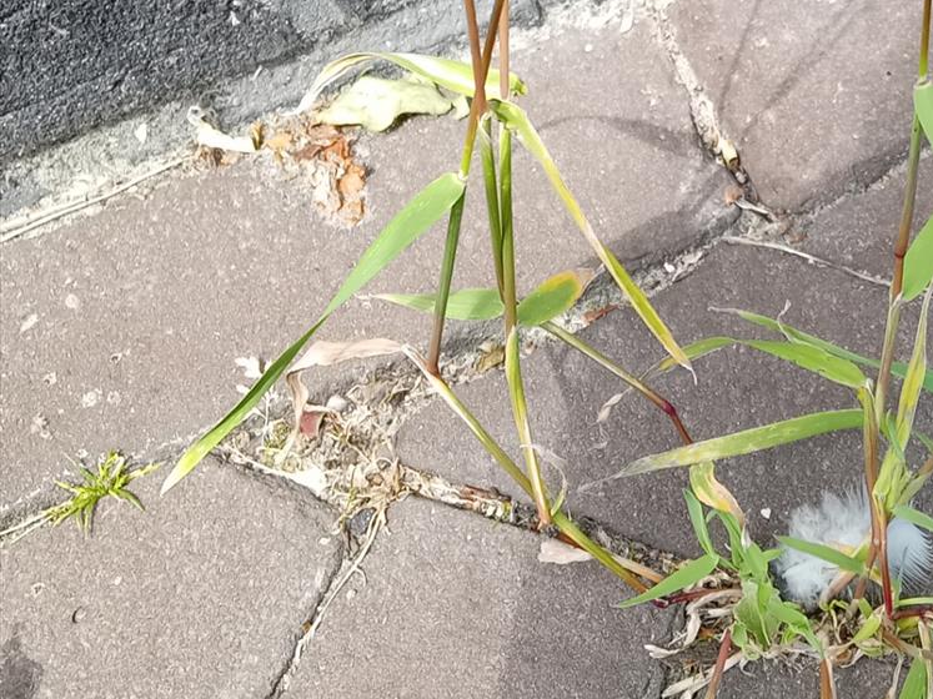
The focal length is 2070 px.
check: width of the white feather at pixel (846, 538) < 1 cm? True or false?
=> False
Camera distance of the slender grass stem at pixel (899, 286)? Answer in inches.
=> 16.4
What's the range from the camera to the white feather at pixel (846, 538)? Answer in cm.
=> 47.7
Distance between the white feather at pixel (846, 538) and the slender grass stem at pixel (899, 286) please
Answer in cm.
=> 8.9
